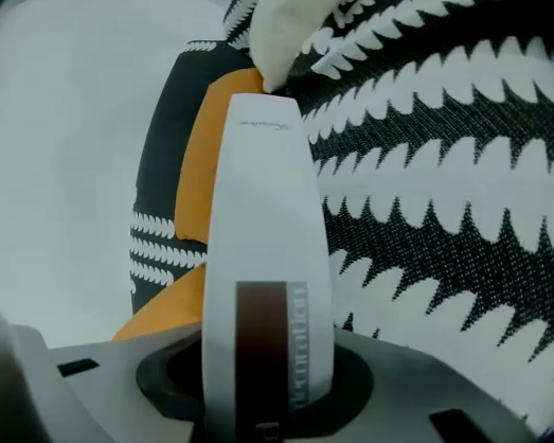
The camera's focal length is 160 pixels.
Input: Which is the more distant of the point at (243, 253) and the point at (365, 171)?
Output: The point at (365, 171).
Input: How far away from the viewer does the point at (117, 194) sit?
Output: 32.8 cm.
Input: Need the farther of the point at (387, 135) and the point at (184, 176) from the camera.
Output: The point at (184, 176).
